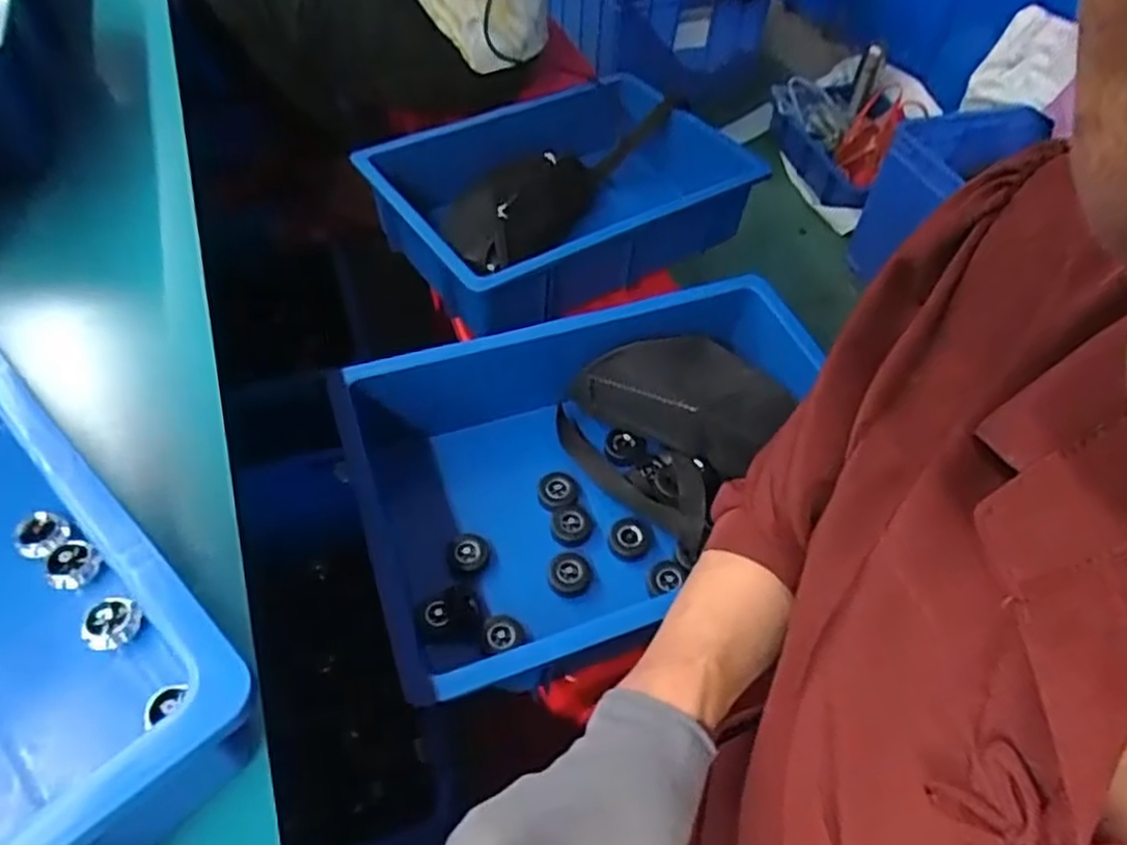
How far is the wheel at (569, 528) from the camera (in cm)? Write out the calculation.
Opposite edges: (551, 525), (592, 525)
Real size: about 3.9 cm
Size in the image = 592 - 551 = 41 px
Focal length: about 740 px
Distance from the camera = focal length * real size / size in the image = 740 * 3.9 / 41 = 70.4 cm
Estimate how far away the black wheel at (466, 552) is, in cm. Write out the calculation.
Opposite edges: (447, 554), (491, 554)
Real size: about 4.0 cm
Size in the image = 491 - 447 = 44 px
Distance from the camera = focal length * real size / size in the image = 740 * 4.0 / 44 = 67.3 cm
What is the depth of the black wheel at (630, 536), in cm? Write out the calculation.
Opposite edges: (630, 517), (630, 560)
Real size: about 3.9 cm
Size in the image = 560 - 517 = 43 px
Distance from the camera = focal length * real size / size in the image = 740 * 3.9 / 43 = 67.1 cm
